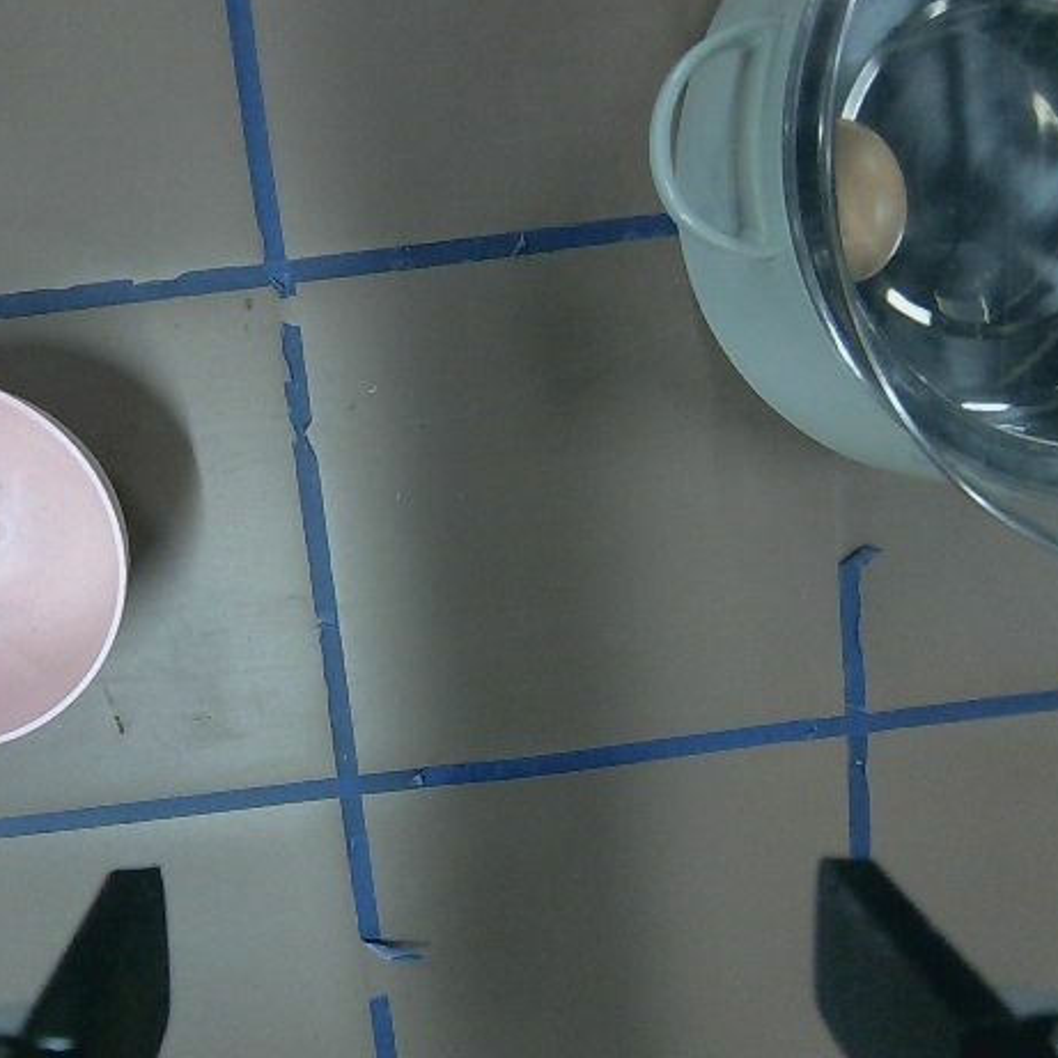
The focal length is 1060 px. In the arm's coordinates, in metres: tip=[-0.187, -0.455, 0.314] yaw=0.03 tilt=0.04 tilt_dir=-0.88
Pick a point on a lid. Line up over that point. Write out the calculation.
Lid: at (958, 92)
Spot straight below the gripper: (418, 538)
Error right in the picture ≈ 0.211 m
Error up in the picture ≈ 0.177 m
Picture right, in the arm's axes = (cos(yaw), sin(yaw)) = (cos(0.03), sin(0.03)) = (1.000, 0.030)
Picture up, in the arm's axes = (-sin(yaw), cos(yaw)) = (-0.030, 1.000)
Move = error right × picture right + error up × picture up = 0.211 × (1.000, 0.030) + 0.177 × (-0.030, 1.000) = (0.206, 0.183) m
New position = tip + move = (-0.187, -0.455) + (0.206, 0.183) = (0.019, -0.272) m
Distance to move = √(0.206² + 0.183²) = 0.276 m
Lined up to begin with (within 0.02 m)? 0.276 ≥ 0.02, so no
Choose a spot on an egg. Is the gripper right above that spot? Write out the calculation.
Egg: at (866, 168)
Spot straight below the gripper: (418, 538)
Error right in the picture ≈ 0.159 m
Error up in the picture ≈ 0.143 m
Picture right, in the arm's axes = (cos(yaw), sin(yaw)) = (cos(0.03), sin(0.03)) = (1.000, 0.030)
Picture up, in the arm's axes = (-sin(yaw), cos(yaw)) = (-0.030, 1.000)
Move = error right × picture right + error up × picture up = 0.159 × (1.000, 0.030) + 0.143 × (-0.030, 1.000) = (0.155, 0.148) m
New position = tip + move = (-0.187, -0.455) + (0.155, 0.148) = (-0.032, -0.307) m
Distance to move = √(0.155² + 0.148²) = 0.214 m
Lined up (within 0.02 m)? 0.214 ≥ 0.02, so no
